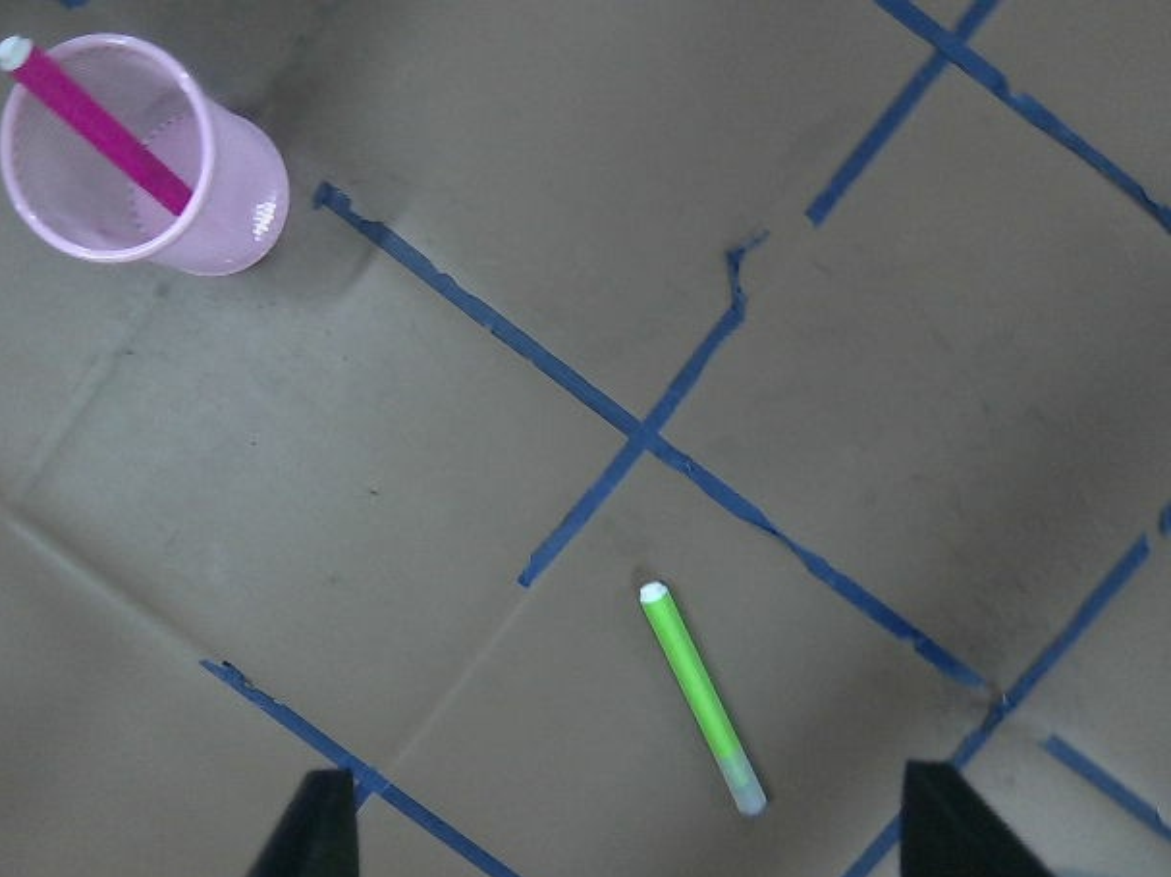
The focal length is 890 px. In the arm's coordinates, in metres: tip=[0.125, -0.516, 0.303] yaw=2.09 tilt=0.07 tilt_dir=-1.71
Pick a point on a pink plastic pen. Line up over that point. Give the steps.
Pink plastic pen: pixel (20, 56)
Spot straight below the gripper: (614, 543)
Offset right in the image ≈ -0.226 m
Offset up in the image ≈ 0.209 m
Image right, in the arm's axes = (cos(yaw), sin(yaw)) = (cos(2.09), sin(2.09)) = (-0.496, 0.868)
Image up, in the arm's axes = (-sin(yaw), cos(yaw)) = (-0.868, -0.496)
Move = offset right · image right + offset up · image up = -0.226 · (-0.496, 0.868) + 0.209 · (-0.868, -0.496) = (-0.069, -0.300) m
New position = tip + move = (0.125, -0.516) + (-0.069, -0.300) = (0.056, -0.816) m
Distance to move = √((-0.069)² + (-0.300)²) = 0.308 m
Lined up before moving (within 0.02 m)? 0.308 ≥ 0.02, so no
